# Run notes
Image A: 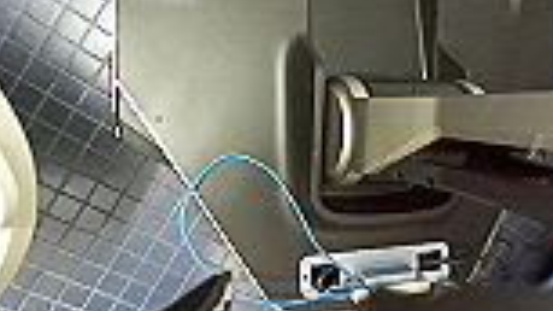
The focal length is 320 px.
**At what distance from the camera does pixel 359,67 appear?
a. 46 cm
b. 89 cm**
a

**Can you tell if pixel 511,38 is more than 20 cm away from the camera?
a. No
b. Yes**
b

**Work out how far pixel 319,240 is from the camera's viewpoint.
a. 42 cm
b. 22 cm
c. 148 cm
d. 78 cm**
a

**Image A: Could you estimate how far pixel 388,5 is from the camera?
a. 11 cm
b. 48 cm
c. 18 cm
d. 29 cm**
b

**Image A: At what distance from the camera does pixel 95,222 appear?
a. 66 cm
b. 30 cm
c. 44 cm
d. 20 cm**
a

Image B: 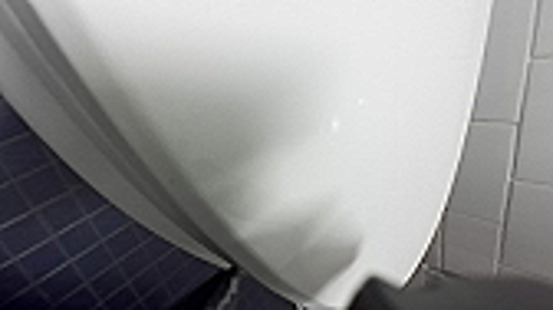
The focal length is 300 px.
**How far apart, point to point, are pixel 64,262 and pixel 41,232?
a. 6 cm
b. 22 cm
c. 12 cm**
a

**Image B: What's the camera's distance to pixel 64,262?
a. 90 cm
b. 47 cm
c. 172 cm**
b

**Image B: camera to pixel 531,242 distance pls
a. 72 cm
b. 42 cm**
b

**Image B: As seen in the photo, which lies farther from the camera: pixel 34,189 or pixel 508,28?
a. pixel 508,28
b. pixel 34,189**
b

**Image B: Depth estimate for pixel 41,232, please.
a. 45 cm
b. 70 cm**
a

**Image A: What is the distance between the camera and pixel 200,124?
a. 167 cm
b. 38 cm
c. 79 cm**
b

